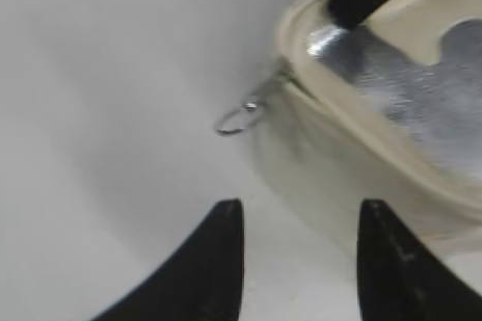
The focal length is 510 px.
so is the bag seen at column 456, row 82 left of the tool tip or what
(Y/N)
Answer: N
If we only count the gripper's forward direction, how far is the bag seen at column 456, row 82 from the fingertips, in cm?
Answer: 15.1 cm in the pointing direction.
